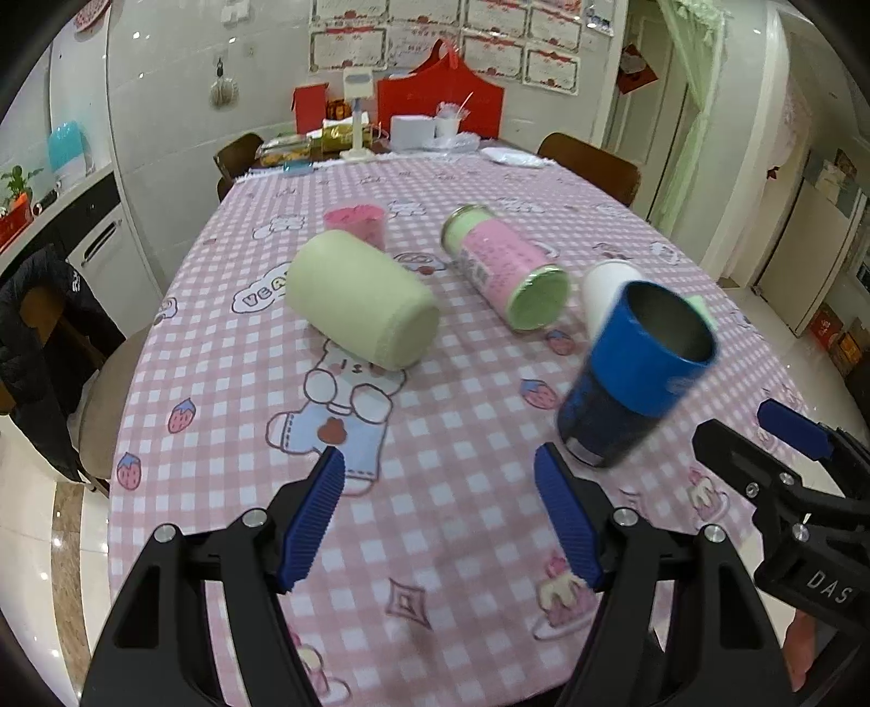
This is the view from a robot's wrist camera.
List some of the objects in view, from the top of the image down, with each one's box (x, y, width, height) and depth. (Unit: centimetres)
- red gift bag: [377, 39, 127, 99]; 77.0 cm
- white tissue box: [390, 115, 45, 36]; 73.7 cm
- white cup: [435, 116, 26, 22]; 75.4 cm
- brown chair: [538, 133, 103, 73]; 72.7 cm
- brown chair: [214, 133, 50, 50]; 58.4 cm
- pink cup: [324, 202, 63, 49]; 27.6 cm
- pink and green can: [441, 204, 129, 127]; 25.1 cm
- white cup: [581, 259, 67, 87]; 26.4 cm
- blue cup: [556, 281, 161, 187]; 13.0 cm

